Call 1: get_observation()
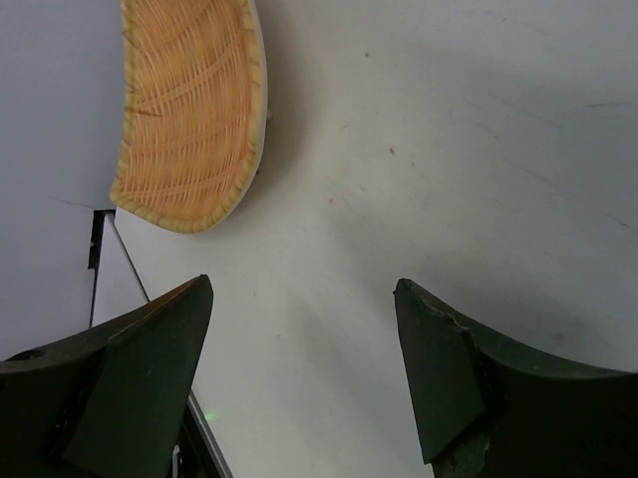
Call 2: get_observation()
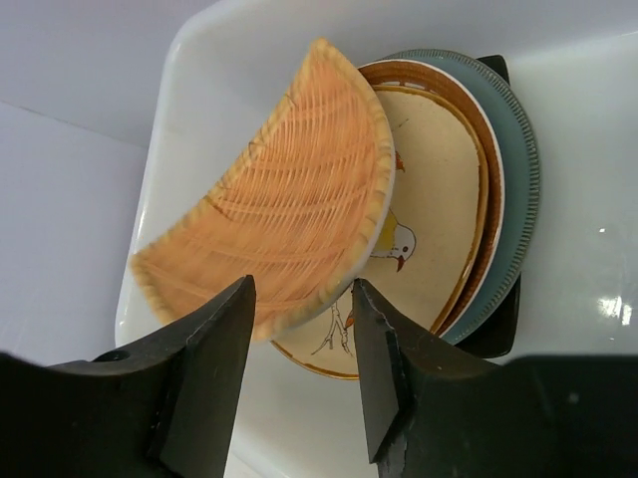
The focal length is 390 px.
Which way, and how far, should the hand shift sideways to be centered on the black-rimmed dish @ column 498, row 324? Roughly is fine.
4 inches right
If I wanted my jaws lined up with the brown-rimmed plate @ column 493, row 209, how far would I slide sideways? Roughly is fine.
4 inches right
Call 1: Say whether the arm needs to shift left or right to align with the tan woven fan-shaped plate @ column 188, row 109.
Left
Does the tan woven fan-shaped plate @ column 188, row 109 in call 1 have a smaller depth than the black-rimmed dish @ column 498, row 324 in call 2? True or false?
False
